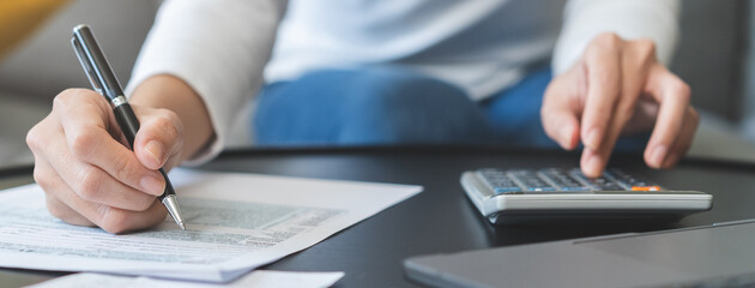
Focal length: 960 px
Could you estimate how far the surface at <560, 205> is from the camera?
0.532 m
How far off is the calculator from whoever took this picture?
0.532 m
Need depth of the silver pen clip from the camera.
0.598 m
how far past the pen seen at <116, 101> is the surface at <363, 130>, depth-wise
0.327 m
Depth reading at the surface at <657, 150>?
0.651 m
Tell me the distance between the camera and the surface at <404, 131>.
0.895 m
how far away is the calculator seen at <575, 197> from the pen seen at <116, 101>
0.272 m
Q: distance between the surface at <560, 205> and the silver pen clip seen at <86, 65>?
0.303 m
